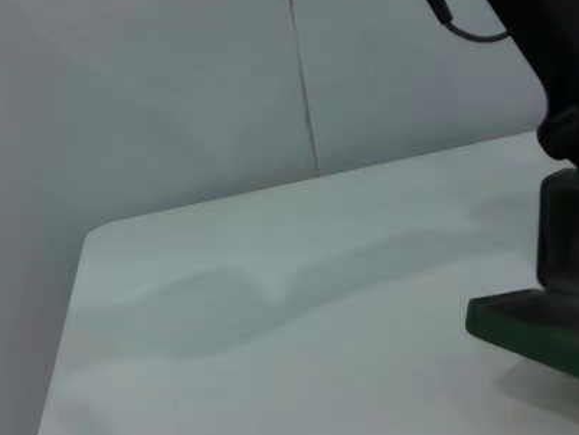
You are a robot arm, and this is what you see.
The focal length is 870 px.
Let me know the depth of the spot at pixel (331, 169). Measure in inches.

The range from the camera to the spot at pixel (331, 169) is 32.0 inches.

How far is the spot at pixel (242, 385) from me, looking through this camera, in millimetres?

In this image, the depth of the spot at pixel (242, 385) is roughly 496 millimetres.

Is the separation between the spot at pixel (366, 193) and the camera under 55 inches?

Yes

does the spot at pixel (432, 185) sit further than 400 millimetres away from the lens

Yes

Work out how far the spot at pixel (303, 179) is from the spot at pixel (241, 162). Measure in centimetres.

Going straight from the spot at pixel (303, 179) to the spot at pixel (241, 162) covers 6.1 centimetres.

